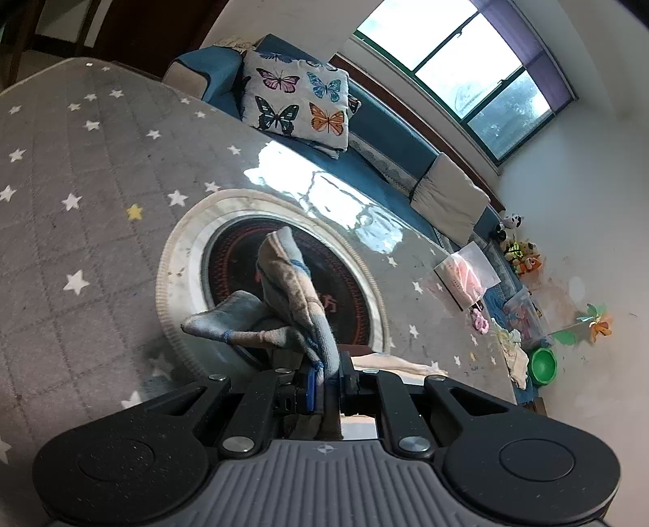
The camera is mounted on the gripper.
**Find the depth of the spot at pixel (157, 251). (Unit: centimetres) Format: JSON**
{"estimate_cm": 26.5}

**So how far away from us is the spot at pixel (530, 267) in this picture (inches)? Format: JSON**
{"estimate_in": 80.1}

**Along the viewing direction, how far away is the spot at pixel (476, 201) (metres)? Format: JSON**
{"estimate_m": 1.963}

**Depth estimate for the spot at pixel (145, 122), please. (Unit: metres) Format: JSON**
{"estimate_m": 0.346}

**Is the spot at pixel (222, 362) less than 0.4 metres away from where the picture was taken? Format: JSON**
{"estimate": true}

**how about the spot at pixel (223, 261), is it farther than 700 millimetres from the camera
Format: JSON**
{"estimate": false}

